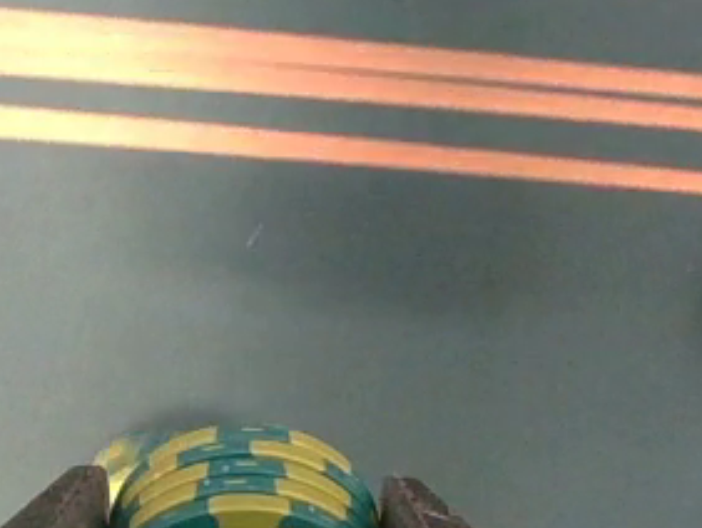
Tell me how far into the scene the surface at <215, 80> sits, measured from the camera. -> Roughly 202 mm from the viewpoint.
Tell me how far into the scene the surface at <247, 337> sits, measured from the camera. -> Roughly 220 mm from the viewpoint.
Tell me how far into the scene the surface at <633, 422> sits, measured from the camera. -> Roughly 232 mm from the viewpoint.
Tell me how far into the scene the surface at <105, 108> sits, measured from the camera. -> Roughly 203 mm from the viewpoint.
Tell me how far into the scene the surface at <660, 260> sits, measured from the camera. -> Roughly 220 mm from the viewpoint.
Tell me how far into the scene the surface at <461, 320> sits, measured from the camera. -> Roughly 222 mm from the viewpoint.
